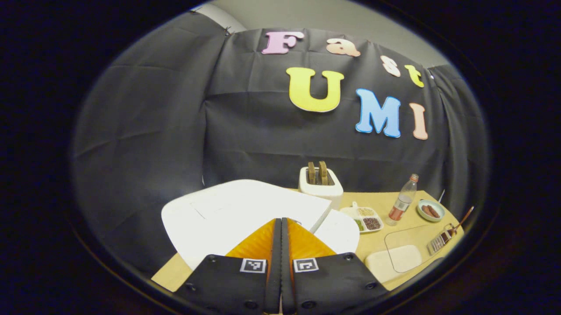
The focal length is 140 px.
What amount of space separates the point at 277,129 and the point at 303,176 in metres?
0.365

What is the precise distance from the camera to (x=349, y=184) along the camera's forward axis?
0.733 metres

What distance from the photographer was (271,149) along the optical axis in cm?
74.8

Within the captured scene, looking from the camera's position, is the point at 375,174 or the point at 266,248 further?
the point at 375,174

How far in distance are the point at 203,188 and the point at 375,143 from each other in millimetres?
1109

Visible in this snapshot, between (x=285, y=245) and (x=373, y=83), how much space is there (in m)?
0.979

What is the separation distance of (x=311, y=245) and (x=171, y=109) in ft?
2.653

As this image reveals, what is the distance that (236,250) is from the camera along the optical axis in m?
0.080

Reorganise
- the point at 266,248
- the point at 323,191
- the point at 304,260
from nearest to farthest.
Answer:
1. the point at 304,260
2. the point at 266,248
3. the point at 323,191

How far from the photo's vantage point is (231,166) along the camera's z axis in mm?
785

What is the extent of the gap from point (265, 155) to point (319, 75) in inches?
24.41

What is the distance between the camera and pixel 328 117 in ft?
2.246

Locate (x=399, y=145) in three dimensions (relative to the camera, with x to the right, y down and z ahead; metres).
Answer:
(0.739, -0.098, 0.636)

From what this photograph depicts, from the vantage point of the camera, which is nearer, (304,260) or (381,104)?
(304,260)

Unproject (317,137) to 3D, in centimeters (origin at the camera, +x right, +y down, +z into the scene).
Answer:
(19.4, -13.3, 71.2)

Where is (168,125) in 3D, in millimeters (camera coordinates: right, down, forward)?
(-568, -194, 518)

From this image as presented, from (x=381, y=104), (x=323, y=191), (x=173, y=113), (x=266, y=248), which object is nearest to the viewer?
(x=266, y=248)

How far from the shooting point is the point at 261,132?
73.1 cm

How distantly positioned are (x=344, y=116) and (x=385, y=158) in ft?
1.268

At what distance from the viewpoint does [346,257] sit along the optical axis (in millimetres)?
61

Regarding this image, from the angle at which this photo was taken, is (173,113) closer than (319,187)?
No

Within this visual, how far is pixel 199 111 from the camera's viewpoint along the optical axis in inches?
27.61

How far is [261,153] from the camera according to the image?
2.481 ft
